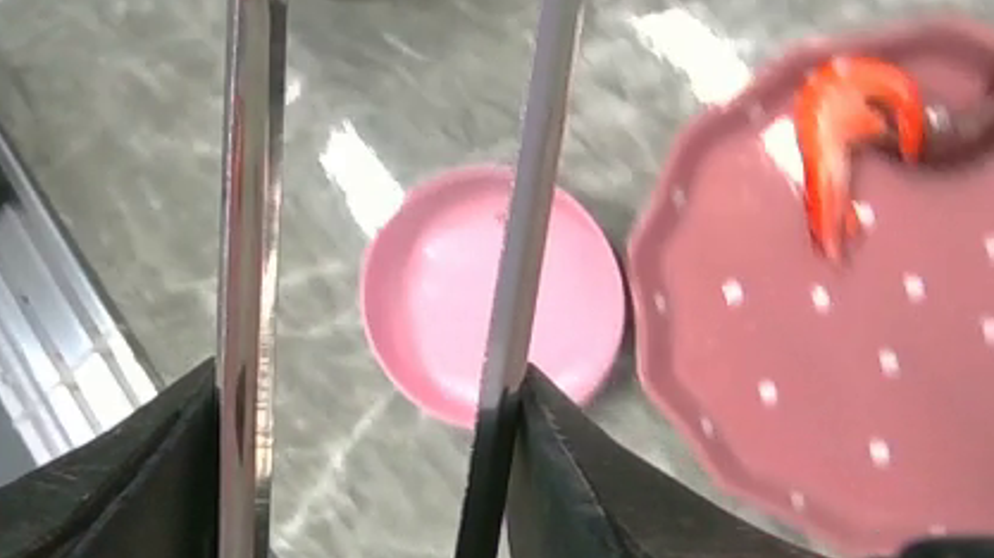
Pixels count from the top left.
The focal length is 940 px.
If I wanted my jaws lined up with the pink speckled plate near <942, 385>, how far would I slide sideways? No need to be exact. Right by 20 cm
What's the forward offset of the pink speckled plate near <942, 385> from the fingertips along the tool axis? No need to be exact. Roughly 10 cm
